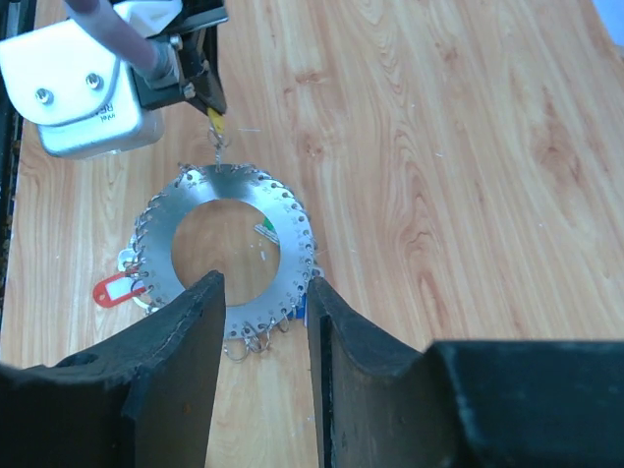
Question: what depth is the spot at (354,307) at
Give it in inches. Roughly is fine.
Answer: ~15in

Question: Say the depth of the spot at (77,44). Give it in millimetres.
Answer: ~137mm

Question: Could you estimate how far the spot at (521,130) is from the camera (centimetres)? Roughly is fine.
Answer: ~49cm

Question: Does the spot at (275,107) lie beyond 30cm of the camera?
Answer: yes

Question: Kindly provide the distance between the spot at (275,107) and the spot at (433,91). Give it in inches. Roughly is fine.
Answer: ~7in

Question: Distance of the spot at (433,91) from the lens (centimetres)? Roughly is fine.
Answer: ~49cm

